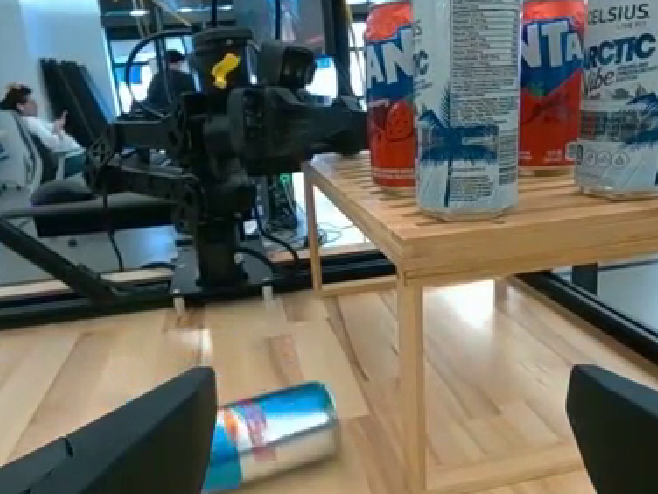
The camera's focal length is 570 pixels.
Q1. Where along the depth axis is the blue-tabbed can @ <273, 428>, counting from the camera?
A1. 361 millimetres

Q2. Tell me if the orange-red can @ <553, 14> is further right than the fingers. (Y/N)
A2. Y

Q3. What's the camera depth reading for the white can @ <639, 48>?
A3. 302 millimetres

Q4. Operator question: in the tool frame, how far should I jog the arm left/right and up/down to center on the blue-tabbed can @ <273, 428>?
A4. 56 millimetres left, 154 millimetres down

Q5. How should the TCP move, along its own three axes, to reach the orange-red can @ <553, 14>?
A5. 131 millimetres right, 96 millimetres up, 328 millimetres forward

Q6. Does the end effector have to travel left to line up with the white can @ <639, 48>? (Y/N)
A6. N

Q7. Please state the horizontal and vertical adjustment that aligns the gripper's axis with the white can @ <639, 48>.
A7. 148 millimetres right, 71 millimetres up

